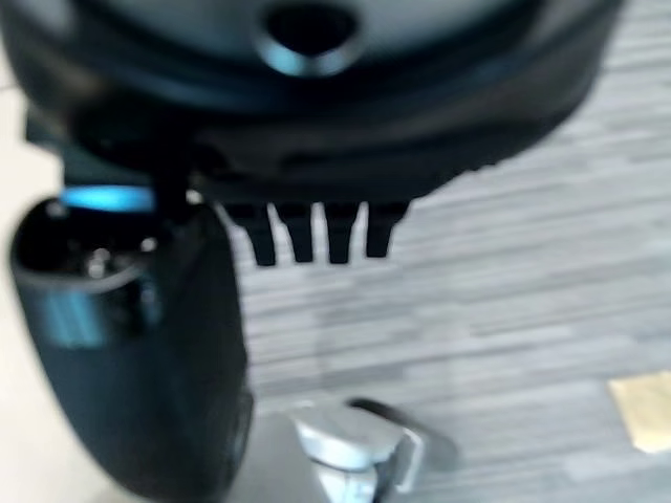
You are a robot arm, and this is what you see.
### Judge whether the surface at (330, 257) lies more than 9.3cm away from the camera.
yes

### Find the distance between the surface at (267, 337) and the camera.
The surface at (267, 337) sits about 62.9cm away.

### What distance separates the surface at (428, 298) from the camera?
It's roughly 60.3cm from the lens.

### What's the depth to the surface at (200, 232)?
Depth: 6.4cm.

### Any idea how far the surface at (172, 427) is from the surface at (330, 257)?
roughly 8.7cm

